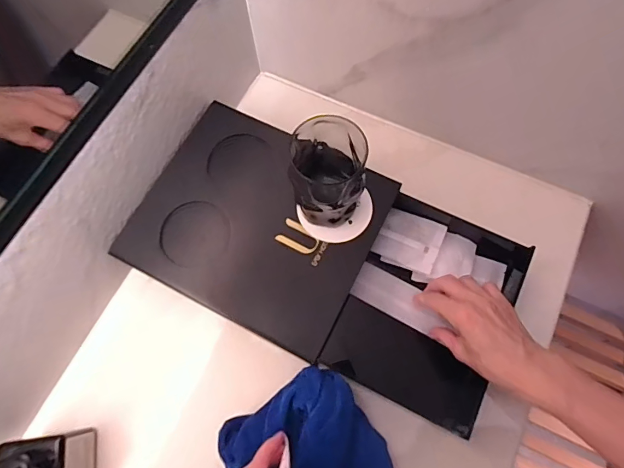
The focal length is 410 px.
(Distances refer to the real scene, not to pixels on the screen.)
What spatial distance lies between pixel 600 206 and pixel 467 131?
20.4 cm

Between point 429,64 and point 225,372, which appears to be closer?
point 429,64

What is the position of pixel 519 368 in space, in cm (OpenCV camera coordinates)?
(18.4, 11.9, 36.8)

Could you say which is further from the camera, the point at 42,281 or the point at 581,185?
the point at 581,185

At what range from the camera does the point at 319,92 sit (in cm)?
60.0

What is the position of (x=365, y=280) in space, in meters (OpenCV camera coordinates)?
(0.064, 0.056, 0.500)

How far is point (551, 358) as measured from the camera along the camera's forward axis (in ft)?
1.207

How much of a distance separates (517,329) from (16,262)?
0.453 m

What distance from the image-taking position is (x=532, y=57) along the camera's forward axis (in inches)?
16.31

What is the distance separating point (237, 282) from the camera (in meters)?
0.450

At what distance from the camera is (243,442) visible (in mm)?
418

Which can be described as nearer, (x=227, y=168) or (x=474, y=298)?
(x=474, y=298)

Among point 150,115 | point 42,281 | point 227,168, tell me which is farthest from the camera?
point 227,168

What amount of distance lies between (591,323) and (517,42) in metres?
0.616

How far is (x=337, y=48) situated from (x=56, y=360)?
1.635 ft

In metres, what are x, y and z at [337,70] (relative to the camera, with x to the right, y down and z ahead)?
(0.033, -0.215, 0.544)

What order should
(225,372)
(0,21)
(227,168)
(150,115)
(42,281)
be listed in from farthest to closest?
(225,372) > (0,21) > (227,168) > (150,115) > (42,281)

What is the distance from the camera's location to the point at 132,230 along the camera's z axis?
0.478 m

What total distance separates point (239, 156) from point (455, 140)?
29.5 centimetres

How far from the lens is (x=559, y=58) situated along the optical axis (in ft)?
1.332

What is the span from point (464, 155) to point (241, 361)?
0.521 metres

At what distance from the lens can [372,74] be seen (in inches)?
20.48

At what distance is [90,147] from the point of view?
37.8 centimetres
